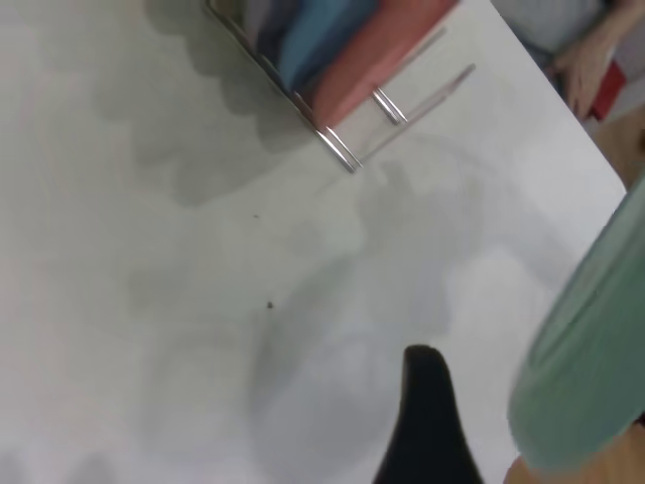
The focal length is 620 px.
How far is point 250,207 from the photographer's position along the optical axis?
1.455 feet

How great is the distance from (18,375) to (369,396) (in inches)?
9.14

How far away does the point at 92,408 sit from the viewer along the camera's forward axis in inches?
13.34

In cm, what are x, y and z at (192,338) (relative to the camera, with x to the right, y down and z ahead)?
(-8.5, 5.6, 38.6)

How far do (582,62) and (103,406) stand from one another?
1049 mm

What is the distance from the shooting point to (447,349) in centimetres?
51.2

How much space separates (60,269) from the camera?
35.3 centimetres

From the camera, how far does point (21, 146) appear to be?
362 mm

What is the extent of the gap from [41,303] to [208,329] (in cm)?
9.8

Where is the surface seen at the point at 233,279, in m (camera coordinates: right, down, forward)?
(-0.065, 0.021, 0.416)

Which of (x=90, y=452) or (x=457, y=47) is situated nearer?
(x=90, y=452)

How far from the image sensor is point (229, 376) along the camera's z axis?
0.392 m

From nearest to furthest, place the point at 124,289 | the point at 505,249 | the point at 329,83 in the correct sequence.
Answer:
the point at 124,289
the point at 329,83
the point at 505,249

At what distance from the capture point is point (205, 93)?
1.483ft

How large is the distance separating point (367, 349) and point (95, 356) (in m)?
0.197

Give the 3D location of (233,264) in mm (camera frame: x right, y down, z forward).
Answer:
(-65, 11, 420)

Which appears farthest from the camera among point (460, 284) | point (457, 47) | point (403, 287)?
point (457, 47)

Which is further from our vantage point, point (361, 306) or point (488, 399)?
point (488, 399)

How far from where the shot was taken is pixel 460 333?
52.7 centimetres

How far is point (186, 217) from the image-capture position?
41.1cm

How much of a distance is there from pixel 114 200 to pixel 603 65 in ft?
3.310

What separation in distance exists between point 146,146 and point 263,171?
0.088 metres

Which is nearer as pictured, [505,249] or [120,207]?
[120,207]
